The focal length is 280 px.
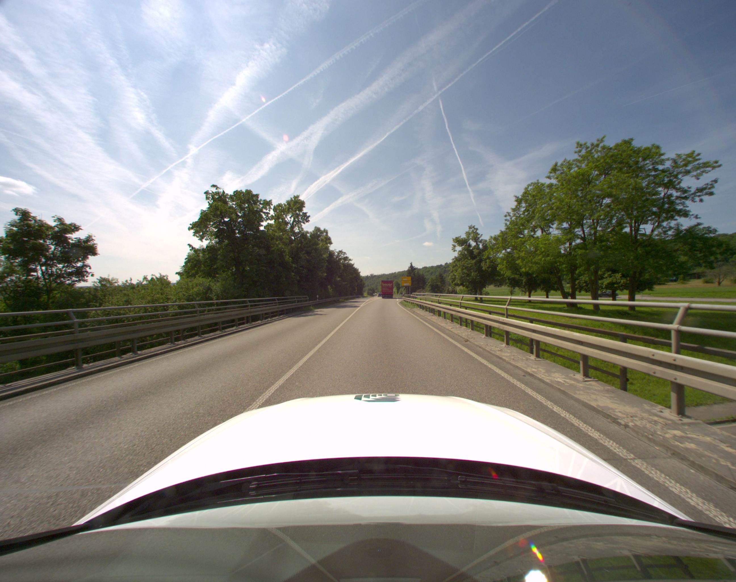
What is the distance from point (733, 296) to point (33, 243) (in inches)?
3725

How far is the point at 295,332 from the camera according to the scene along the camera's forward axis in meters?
10.7

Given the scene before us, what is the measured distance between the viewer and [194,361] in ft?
21.4

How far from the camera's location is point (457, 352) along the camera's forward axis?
6741 millimetres

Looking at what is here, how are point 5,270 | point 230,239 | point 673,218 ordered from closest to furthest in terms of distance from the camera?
point 5,270, point 230,239, point 673,218

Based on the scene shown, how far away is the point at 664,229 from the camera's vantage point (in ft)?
84.2

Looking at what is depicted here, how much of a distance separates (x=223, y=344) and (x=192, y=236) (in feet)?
64.4

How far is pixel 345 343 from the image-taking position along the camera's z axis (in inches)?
315

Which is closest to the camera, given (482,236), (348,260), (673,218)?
(673,218)

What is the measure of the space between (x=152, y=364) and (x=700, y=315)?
39123 millimetres

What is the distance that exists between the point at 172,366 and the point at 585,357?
790 centimetres

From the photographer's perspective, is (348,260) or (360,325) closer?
(360,325)

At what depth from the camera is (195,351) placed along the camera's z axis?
7.79 meters

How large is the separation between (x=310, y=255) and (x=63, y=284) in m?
18.6

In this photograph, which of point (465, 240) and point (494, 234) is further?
point (465, 240)

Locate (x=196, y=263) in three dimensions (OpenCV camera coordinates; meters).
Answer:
(-13.26, -1.89, 20.65)

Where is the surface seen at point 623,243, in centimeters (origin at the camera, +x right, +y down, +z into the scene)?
(2213, -402, 2438)

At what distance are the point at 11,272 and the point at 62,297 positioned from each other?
4.93m

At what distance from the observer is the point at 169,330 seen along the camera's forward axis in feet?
27.6

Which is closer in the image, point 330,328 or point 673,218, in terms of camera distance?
point 330,328

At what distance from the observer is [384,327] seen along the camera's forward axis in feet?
38.0

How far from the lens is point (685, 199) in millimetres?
25860

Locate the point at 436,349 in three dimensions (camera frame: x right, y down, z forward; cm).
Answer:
(160, 152, 703)
